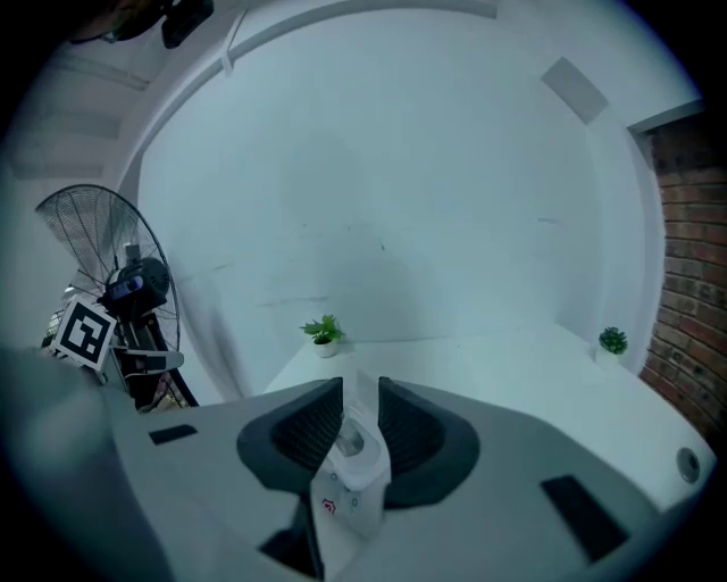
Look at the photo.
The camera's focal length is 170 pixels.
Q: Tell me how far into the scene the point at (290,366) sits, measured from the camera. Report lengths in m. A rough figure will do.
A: roughly 0.39 m
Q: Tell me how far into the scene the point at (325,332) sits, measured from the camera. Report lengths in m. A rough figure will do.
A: roughly 0.41 m
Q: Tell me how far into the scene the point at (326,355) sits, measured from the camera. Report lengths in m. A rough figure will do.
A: roughly 0.41 m
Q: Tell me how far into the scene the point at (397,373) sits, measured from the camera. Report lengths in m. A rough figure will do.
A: roughly 0.33 m
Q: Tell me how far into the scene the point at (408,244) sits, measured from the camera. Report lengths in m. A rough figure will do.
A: roughly 0.39 m
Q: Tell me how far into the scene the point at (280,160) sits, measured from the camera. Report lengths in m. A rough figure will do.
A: roughly 0.38 m
